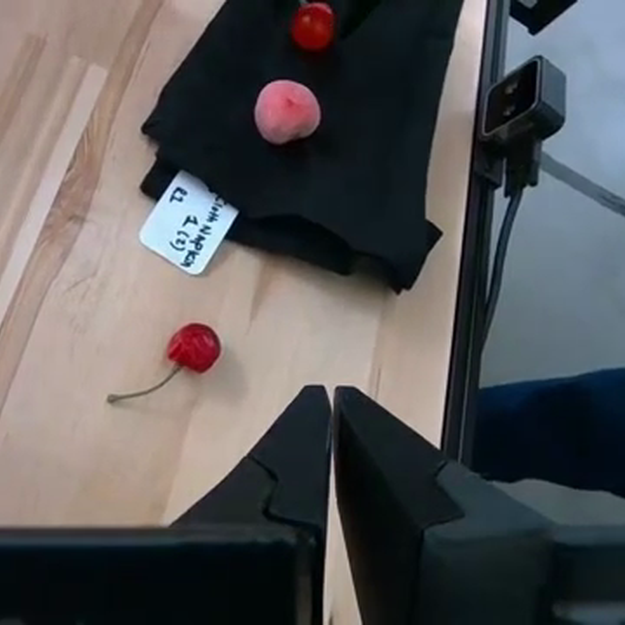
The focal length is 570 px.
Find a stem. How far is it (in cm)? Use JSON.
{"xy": [124, 396], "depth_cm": 24.9}
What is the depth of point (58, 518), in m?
0.229
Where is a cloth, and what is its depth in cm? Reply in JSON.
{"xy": [325, 191], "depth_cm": 29.4}
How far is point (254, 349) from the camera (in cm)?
28.2
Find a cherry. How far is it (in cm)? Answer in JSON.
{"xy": [193, 349], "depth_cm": 25.1}
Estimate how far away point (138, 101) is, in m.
0.288
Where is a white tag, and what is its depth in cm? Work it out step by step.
Pixel: (190, 219)
Endpoints: (158, 203), (219, 244)
Span in pixels = sqrt((219 - 158)^2 + (244 - 203)^2) = 73 px
Real span ≈ 3.6 cm
Distance from the camera = focal length * real span / span in pixels = 570 * 3.6 / 73 = 28.1 cm
